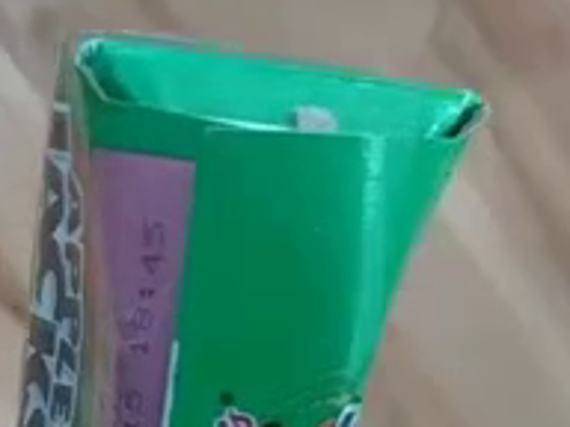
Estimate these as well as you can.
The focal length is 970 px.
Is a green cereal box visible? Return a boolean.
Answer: true
